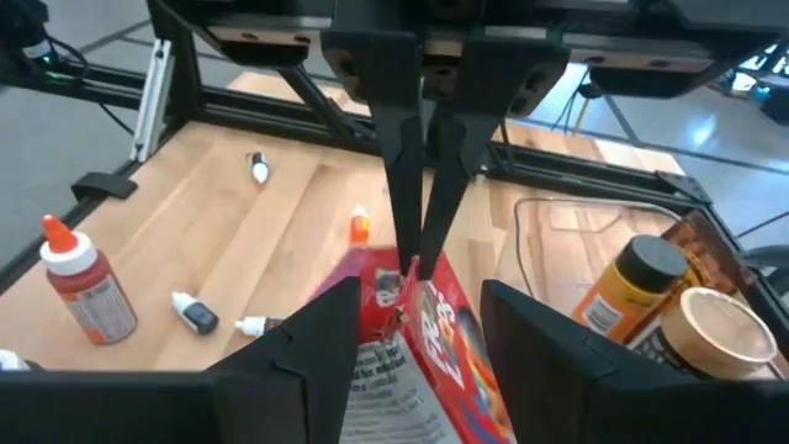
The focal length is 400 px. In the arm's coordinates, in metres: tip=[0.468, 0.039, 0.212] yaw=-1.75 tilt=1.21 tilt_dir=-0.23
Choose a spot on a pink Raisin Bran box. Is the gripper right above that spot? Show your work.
Pink Raisin Bran box: at (423, 396)
Going straight down, the gripper lands at: (422, 315)
Gap right in the picture ≈ 0.002 m
Gap up in the picture ≈ -0.017 m
Picture right, in the arm's axes = (cos(yaw), sin(yaw)) = (cos(-1.75), sin(-1.75)) = (-0.178, -0.984)
Picture up, in the arm's axes = (-sin(yaw), cos(yaw)) = (0.984, -0.178)
Move = gap right · picture right + gap up · picture up = 0.002 · (-0.178, -0.984) + (-0.017) · (0.984, -0.178) = (-0.017, 0.001) m
New position = tip + move = (0.468, 0.039) + (-0.017, 0.001) = (0.451, 0.040) m
Distance to move = √((-0.017)² + 0.001²) = 0.017 m
Lined up (within 0.02 m)? 0.017 < 0.02, so yes
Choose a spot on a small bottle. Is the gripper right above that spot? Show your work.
Small bottle: at (80, 275)
Going straight down, the gripper lands at: (422, 315)
Gap right in the picture ≈ -0.202 m
Gap up in the picture ≈ 0.107 m
Picture right, in the arm's axes = (cos(yaw), sin(yaw)) = (cos(-1.75), sin(-1.75)) = (-0.178, -0.984)
Picture up, in the arm's axes = (-sin(yaw), cos(yaw)) = (0.984, -0.178)
Move = gap right · picture right + gap up · picture up = -0.202 · (-0.178, -0.984) + 0.107 · (0.984, -0.178) = (0.141, 0.180) m
New position = tip + move = (0.468, 0.039) + (0.141, 0.180) = (0.609, 0.219) m
Distance to move = √(0.141² + 0.180²) = 0.229 m
Lined up (within 0.02 m)? 0.229 ≥ 0.02, so no
